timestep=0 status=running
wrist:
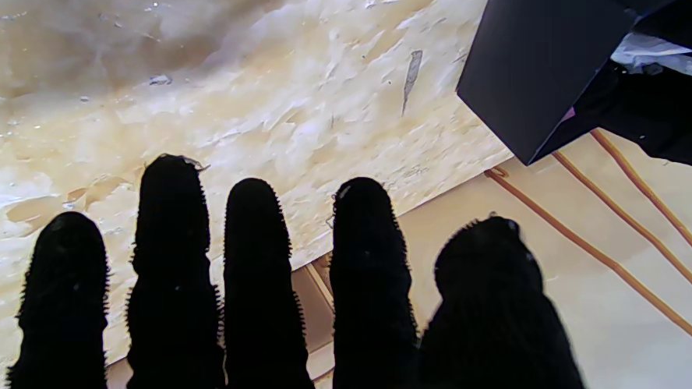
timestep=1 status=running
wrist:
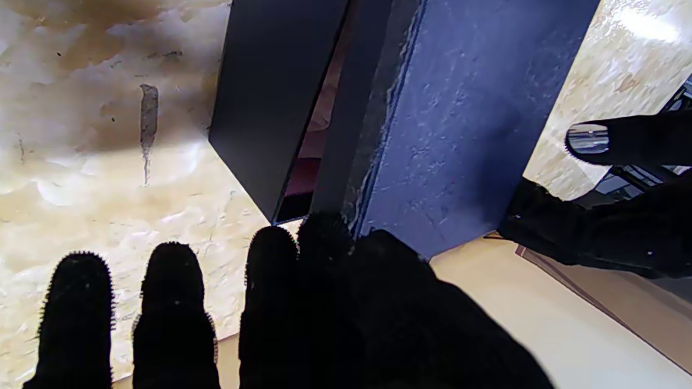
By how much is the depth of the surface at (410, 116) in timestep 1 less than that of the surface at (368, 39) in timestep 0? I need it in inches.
4.3 in
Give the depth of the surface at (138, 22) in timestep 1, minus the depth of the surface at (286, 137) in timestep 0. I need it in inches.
-3.4 in
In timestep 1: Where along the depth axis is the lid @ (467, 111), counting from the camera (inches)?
about 6.1 in
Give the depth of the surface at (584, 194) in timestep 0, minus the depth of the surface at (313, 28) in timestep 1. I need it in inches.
16.2 in
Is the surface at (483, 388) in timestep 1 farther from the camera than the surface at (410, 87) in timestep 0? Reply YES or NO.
NO
